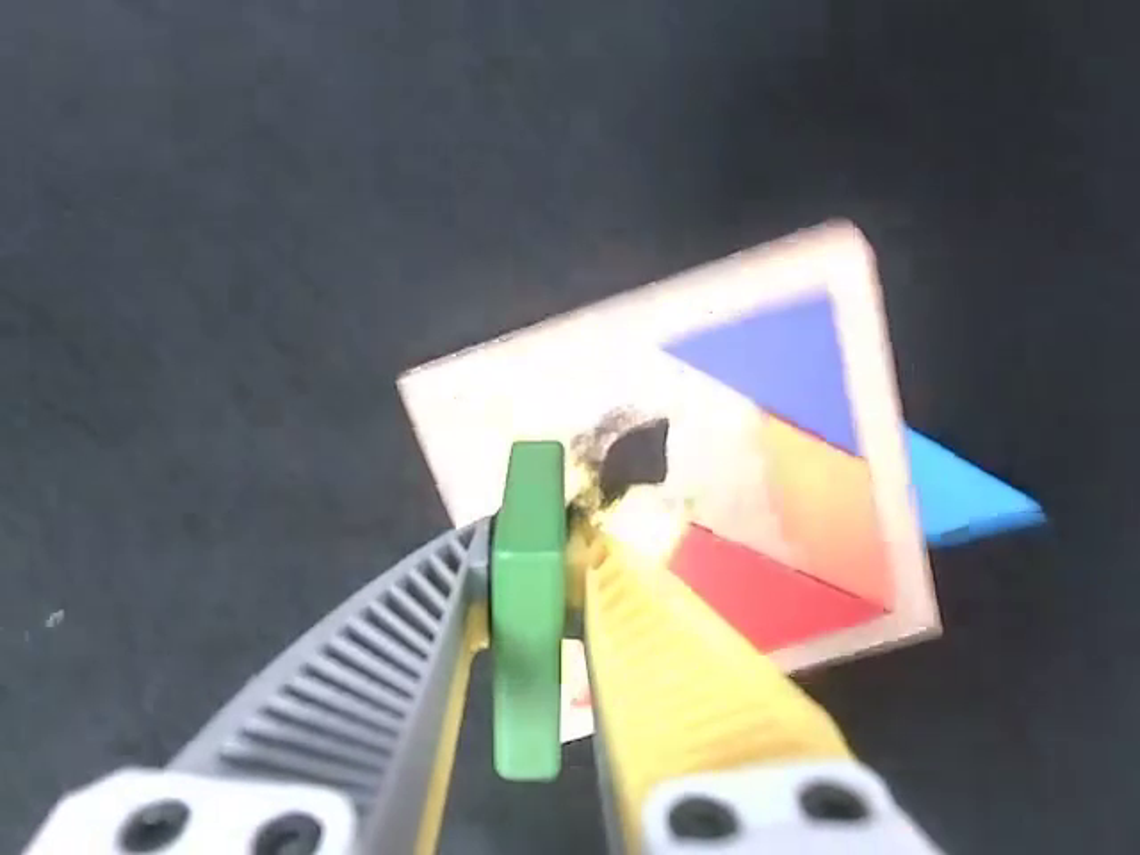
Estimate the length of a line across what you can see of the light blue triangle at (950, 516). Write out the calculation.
Real size ≈ 2.4 cm
Endpoints: (934, 545), (978, 469)
Apparent size = √((978 − 934)² + (545 − 469)²) = 88 px
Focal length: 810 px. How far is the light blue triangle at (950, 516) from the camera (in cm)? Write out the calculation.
Distance from the camera = focal length × real size ÷ apparent size = 810 × 2.4 ÷ 88 = 22.1 cm
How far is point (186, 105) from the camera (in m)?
0.193
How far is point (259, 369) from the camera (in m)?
0.209
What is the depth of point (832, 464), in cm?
21.6
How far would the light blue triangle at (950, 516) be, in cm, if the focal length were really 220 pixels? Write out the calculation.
Distance from the camera = focal length × real size ÷ apparent size = 220 × 2.4 ÷ 88 = 6.0 cm
